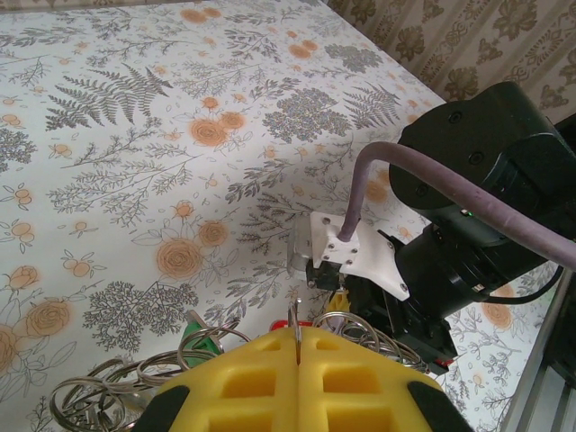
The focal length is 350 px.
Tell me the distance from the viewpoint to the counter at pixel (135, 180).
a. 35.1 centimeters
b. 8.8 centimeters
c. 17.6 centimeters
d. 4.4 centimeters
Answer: a
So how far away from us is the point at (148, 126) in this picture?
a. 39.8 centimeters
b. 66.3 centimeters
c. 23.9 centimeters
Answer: a
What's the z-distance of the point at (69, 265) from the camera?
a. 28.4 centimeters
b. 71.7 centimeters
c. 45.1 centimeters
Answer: a
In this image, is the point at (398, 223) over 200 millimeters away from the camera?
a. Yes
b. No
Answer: a
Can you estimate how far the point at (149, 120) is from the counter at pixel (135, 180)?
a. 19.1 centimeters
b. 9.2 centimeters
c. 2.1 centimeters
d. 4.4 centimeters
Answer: b
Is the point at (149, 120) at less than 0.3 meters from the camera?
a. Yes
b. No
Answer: b
